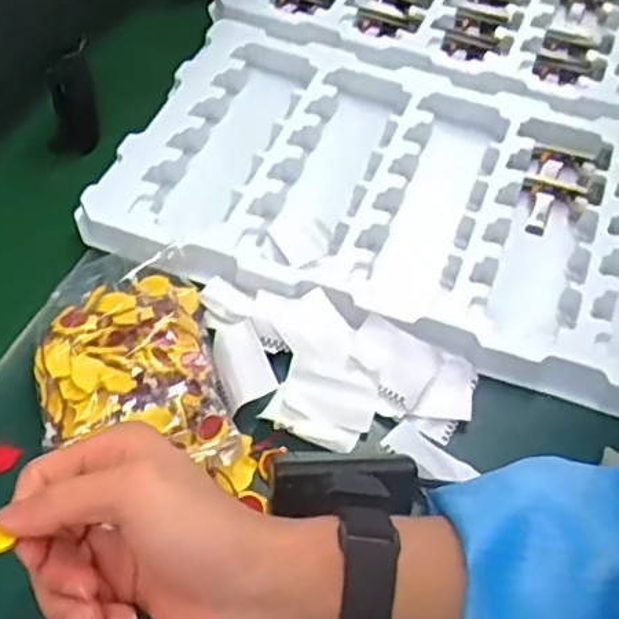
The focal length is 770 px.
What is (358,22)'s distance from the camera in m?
0.682

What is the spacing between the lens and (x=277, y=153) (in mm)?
564

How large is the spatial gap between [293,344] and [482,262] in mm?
137

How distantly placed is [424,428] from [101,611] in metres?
0.212

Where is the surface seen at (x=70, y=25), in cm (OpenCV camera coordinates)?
(-22.4, -26.6, 73.8)

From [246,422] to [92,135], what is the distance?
289mm

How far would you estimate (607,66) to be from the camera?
659mm

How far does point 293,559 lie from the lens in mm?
308

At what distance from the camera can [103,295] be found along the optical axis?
47.6cm

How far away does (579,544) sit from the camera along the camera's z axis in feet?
1.089

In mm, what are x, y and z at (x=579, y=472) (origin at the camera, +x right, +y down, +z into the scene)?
(125, 76, 358)

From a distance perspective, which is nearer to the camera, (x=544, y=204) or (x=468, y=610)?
(x=468, y=610)

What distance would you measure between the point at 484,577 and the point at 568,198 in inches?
12.98

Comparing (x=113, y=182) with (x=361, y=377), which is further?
(x=113, y=182)

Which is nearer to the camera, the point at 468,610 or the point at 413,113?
the point at 468,610

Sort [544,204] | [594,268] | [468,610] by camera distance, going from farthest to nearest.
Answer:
[544,204]
[594,268]
[468,610]

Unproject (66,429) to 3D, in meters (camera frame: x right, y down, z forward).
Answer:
(-0.133, 0.066, 0.418)

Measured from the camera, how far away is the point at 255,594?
11.81 inches

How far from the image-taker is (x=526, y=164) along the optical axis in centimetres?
59.6

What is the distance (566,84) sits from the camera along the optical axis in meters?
0.650

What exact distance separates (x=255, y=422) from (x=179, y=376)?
51 mm

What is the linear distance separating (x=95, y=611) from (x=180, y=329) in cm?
19.1

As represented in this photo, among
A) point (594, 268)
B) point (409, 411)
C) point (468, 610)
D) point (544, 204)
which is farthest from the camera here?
point (544, 204)
